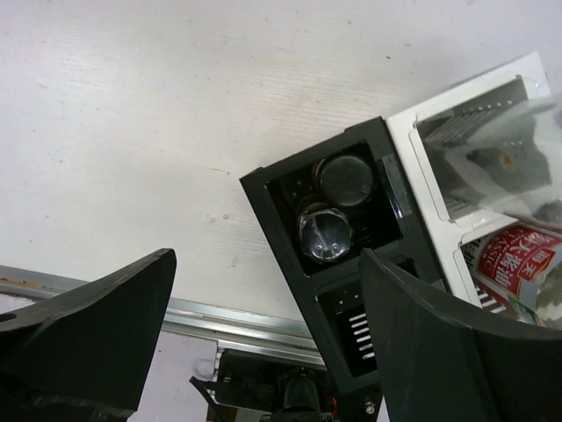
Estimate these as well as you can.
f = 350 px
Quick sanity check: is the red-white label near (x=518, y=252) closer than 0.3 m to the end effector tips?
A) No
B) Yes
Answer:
B
